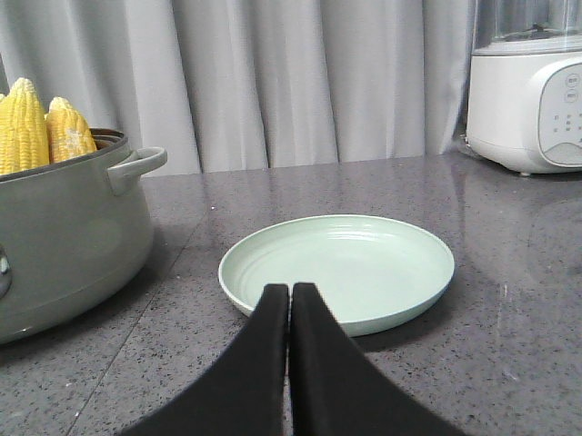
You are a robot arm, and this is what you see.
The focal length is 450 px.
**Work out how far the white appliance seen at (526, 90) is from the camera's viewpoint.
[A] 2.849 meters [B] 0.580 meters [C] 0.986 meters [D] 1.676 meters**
[B]

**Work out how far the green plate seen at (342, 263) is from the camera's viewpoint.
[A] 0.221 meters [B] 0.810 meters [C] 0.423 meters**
[C]

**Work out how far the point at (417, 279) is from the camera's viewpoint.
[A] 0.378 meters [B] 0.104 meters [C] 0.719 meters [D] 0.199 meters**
[A]

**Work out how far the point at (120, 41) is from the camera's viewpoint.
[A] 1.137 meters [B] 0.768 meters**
[B]

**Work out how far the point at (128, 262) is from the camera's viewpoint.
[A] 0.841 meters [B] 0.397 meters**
[B]

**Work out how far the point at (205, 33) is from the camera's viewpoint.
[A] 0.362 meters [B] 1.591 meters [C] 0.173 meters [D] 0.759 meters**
[D]

